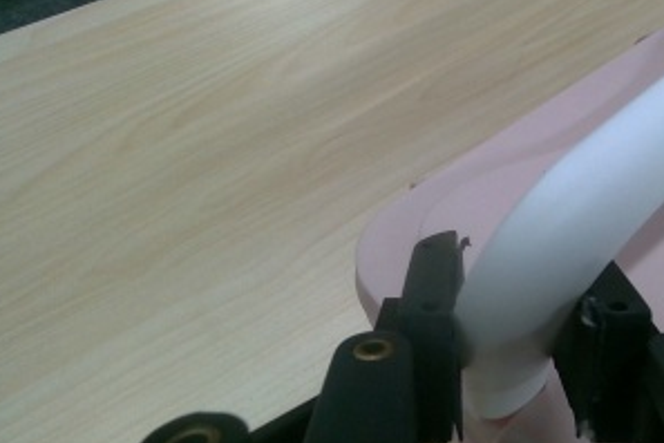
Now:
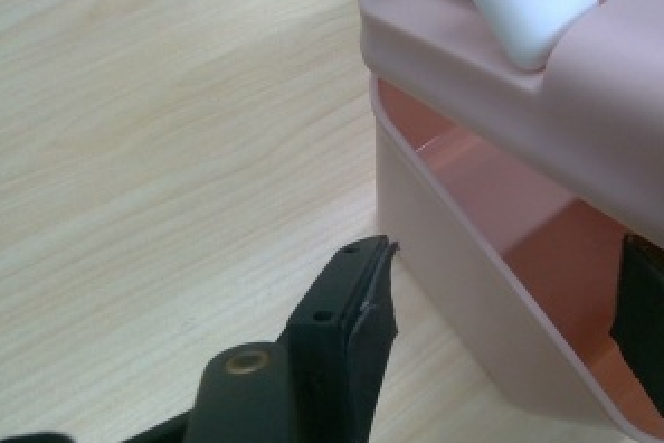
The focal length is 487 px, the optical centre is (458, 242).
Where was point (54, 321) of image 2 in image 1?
[93, 439]
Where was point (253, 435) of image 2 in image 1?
on the gripper
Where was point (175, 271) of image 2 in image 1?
[198, 389]
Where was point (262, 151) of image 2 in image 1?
[275, 270]
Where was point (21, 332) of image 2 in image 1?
out of view
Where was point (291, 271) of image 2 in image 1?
[301, 385]
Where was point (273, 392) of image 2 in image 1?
on the gripper
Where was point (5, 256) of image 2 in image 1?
[51, 380]
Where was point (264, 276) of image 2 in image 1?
[277, 390]
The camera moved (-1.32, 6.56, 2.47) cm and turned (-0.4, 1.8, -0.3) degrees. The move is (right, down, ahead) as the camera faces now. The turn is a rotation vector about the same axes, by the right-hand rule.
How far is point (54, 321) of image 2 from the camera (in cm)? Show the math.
Match in image 1: (93, 439)
Lens distortion: small
With the camera's turn undone = (93, 439) rotated by (0.4, -1.8, 0.3) degrees = (69, 438)
Disparity in y = 438 - 321 = 117 px
Pixels from centre = 438 - 242 = 196 px
Depth = (focal length * move down - pixels from centre * move ahead) / disparity = (487 * 6.56 - 196 * 2.47) / 117 = (3194.72 - 484.12) / 117 = 2710.6 / 117 = 23.2 cm
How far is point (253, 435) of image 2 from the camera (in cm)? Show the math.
Match in image 1: it moves with the camera, so can't triangulate
Estimated depth: about 5.4 cm
